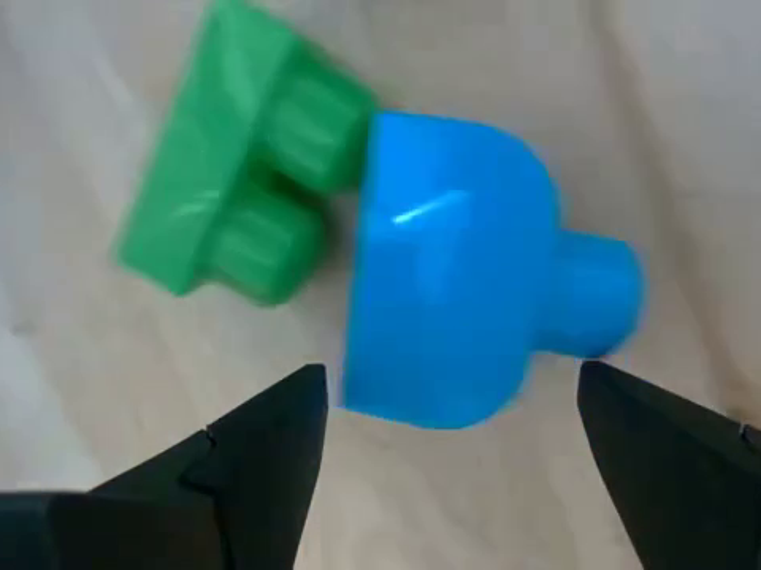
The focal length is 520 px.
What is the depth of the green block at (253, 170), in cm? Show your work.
Real size ≈ 5.8 cm
Edges: (212, 280), (304, 37)
Apparent size = √((304 - 212)² + (280 - 37)²) = 260 px
Distance = focal length · real size / apparent size = 520 · 5.8 / 260 = 11.6 cm
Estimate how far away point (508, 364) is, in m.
0.11
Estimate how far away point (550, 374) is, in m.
0.13
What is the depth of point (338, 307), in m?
0.14
